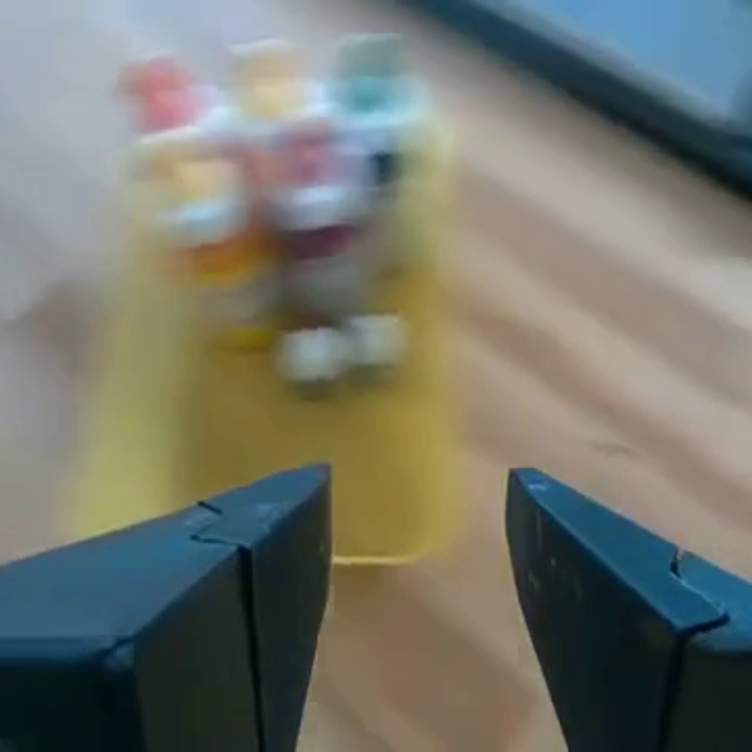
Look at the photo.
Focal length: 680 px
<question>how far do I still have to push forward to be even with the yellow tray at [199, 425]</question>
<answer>18.4 centimeters.</answer>
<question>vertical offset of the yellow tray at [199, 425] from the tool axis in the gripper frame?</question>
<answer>7.2 centimeters down.</answer>
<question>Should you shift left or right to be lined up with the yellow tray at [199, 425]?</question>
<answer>Left.</answer>
